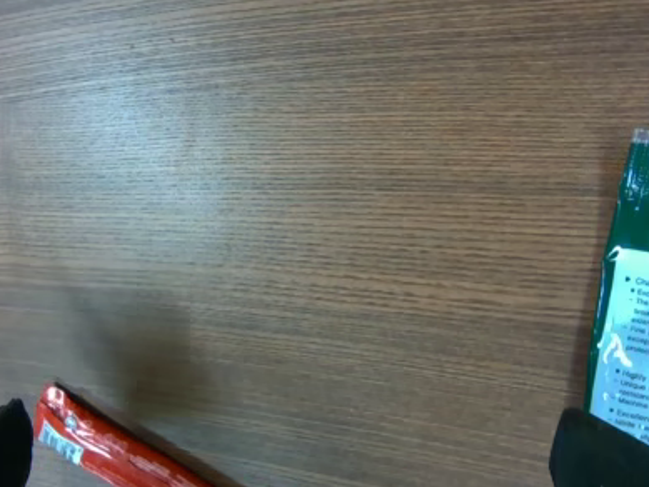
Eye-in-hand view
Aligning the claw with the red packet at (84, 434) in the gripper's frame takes 4.4 in to the left and 5.8 in down.
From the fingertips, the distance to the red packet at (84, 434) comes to 9.3 in.
